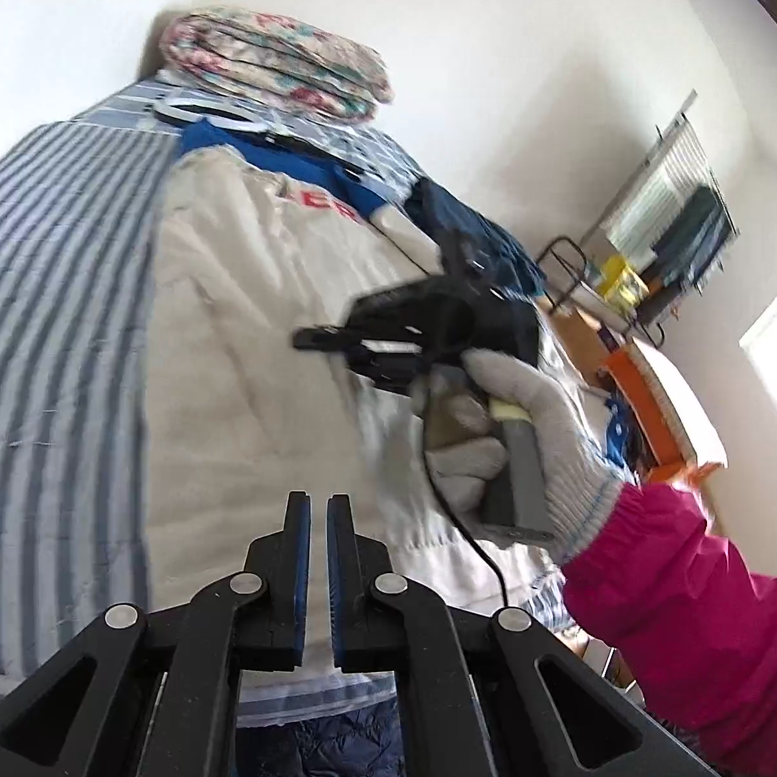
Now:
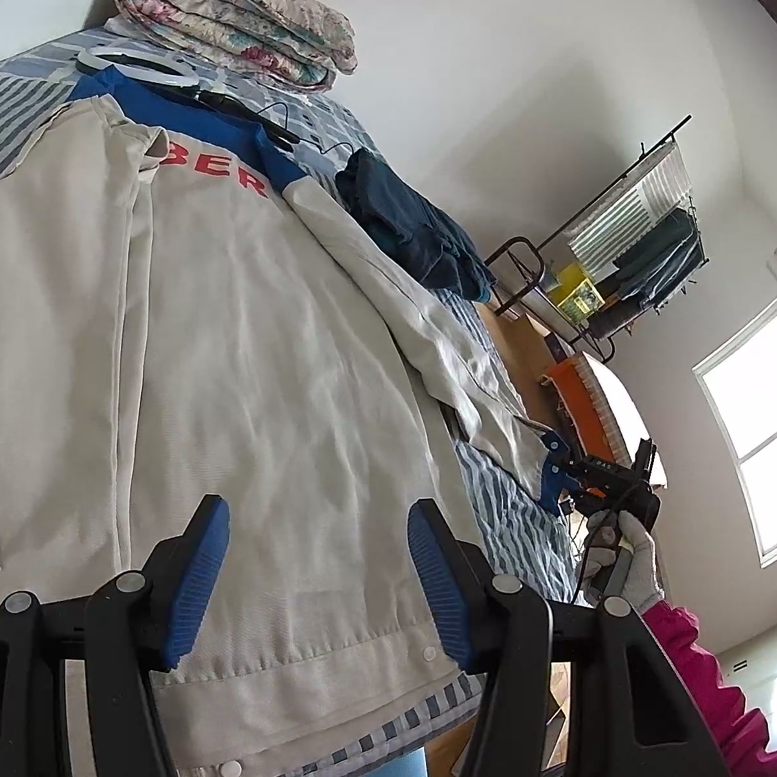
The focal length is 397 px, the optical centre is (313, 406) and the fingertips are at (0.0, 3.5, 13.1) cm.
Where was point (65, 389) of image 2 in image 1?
[288, 360]
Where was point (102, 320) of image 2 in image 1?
[295, 315]
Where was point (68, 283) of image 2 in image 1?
[265, 292]
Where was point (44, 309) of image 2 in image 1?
[257, 311]
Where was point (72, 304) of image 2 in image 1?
[274, 305]
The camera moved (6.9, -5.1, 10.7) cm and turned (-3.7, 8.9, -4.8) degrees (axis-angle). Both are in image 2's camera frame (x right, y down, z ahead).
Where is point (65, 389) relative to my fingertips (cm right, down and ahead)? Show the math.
Same point in image 1: (288, 360)
Lens distortion: too large to triangulate
Depth ≈ 18.3 cm
Right of the camera ≈ -13.3 cm
Down from the camera ≈ -0.9 cm
Offset = (right, down, depth) − fingertips = (-13.3, -0.9, 18.3) − (0.0, 3.5, 13.1) = (-13.3, -4.4, 5.2) cm
Would the fingertips close on that exact spot? no
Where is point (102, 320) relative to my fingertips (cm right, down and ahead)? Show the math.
Same point in image 1: (295, 315)
Lens distortion: too large to triangulate
Depth ≈ 21.9 cm
Right of the camera ≈ -13.2 cm
Down from the camera ≈ -5.3 cm
Offset = (right, down, depth) − fingertips = (-13.2, -5.3, 21.9) − (0.0, 3.5, 13.1) = (-13.2, -8.8, 8.8) cm
Would the fingertips close on that exact spot? no
